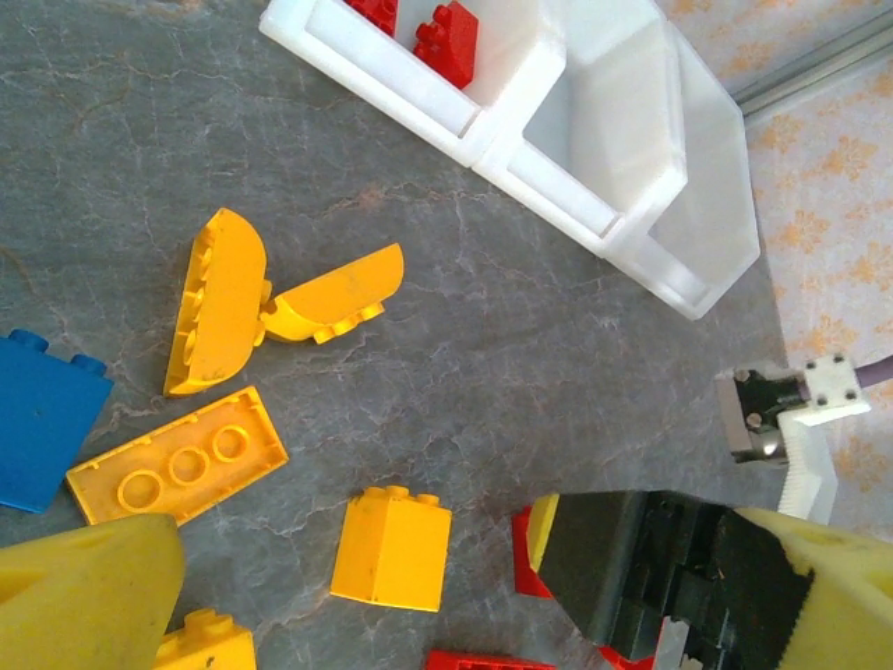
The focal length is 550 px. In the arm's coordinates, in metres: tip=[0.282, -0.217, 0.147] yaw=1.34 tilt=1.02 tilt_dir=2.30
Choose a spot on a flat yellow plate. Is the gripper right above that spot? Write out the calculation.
Flat yellow plate: pixel (176, 468)
Spot straight below the gripper: (185, 529)
Offset right in the picture ≈ -0.009 m
Offset up in the picture ≈ 0.020 m
Picture right, in the arm's axes = (cos(yaw), sin(yaw)) = (cos(1.34), sin(1.34)) = (0.229, 0.973)
Picture up, in the arm's axes = (-sin(yaw), cos(yaw)) = (-0.973, 0.229)
Move = offset right × picture right + offset up × picture up = -0.009 × (0.229, 0.973) + 0.020 × (-0.973, 0.229) = (-0.022, -0.004) m
New position = tip + move = (0.282, -0.217) + (-0.022, -0.004) = (0.260, -0.221) m
Length of the move = √((-0.022)² + (-0.004)²) = 0.022 m
Lined up (within 0.02 m)? 0.022 ≥ 0.02, so no
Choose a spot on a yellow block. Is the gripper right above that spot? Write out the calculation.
Yellow block: pixel (392, 552)
Spot straight below the gripper: (185, 529)
Offset right in the picture ≈ 0.065 m
Offset up in the picture ≈ -0.008 m
Picture right, in the arm's axes = (cos(yaw), sin(yaw)) = (cos(1.34), sin(1.34)) = (0.229, 0.973)
Picture up, in the arm's axes = (-sin(yaw), cos(yaw)) = (-0.973, 0.229)
Move = offset right × picture right + offset up × picture up = 0.065 × (0.229, 0.973) + (-0.008) × (-0.973, 0.229) = (0.023, 0.061) m
New position = tip + move = (0.282, -0.217) + (0.023, 0.061) = (0.305, -0.156) m
Length of the move = √(0.023² + 0.061²) = 0.065 m
Lined up (within 0.02 m)? 0.065 ≥ 0.02, so no
